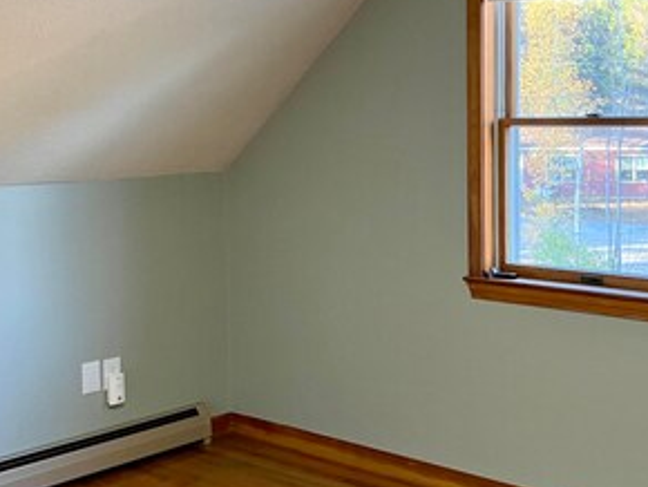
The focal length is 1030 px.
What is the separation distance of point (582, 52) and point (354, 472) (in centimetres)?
182

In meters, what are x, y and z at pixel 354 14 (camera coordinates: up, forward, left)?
(0.87, 3.88, -0.12)

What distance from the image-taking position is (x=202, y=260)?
447 centimetres

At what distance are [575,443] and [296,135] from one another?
165cm

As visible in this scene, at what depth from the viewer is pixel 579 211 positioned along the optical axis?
3406 millimetres

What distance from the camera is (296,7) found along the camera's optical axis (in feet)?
12.0

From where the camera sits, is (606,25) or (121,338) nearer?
(606,25)

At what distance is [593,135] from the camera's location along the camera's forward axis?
3.32 metres

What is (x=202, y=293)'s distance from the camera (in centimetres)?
448

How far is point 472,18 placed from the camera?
3503 mm

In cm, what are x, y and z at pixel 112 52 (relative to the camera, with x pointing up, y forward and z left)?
(62, 341, 68)

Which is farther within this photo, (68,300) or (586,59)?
(68,300)

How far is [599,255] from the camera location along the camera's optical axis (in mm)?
3367

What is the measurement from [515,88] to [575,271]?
67 centimetres

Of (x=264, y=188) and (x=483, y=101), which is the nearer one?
(x=483, y=101)

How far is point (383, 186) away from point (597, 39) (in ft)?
3.36

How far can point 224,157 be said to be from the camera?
441 centimetres

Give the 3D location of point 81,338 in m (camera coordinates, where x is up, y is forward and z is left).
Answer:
(-0.36, 4.09, 0.91)

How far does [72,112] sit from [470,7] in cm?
141

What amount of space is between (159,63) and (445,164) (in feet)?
3.46

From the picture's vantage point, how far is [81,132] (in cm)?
374
